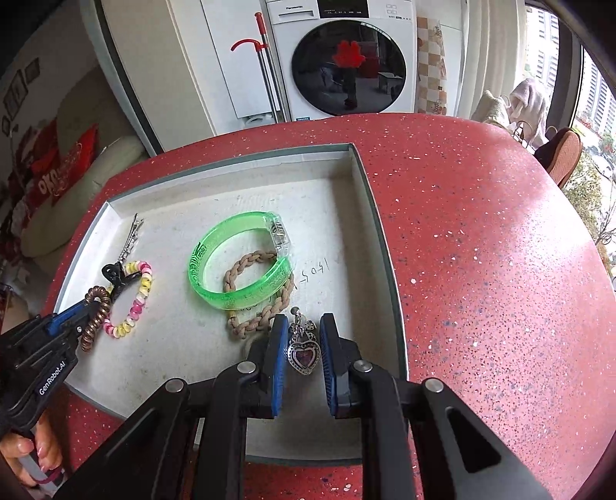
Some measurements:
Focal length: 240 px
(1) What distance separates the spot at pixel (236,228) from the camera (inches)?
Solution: about 7.0 inches
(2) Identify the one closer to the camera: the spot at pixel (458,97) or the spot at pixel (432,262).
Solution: the spot at pixel (432,262)
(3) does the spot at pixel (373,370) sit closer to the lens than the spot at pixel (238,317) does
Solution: yes
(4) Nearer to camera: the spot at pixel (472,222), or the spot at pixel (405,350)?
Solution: the spot at pixel (405,350)
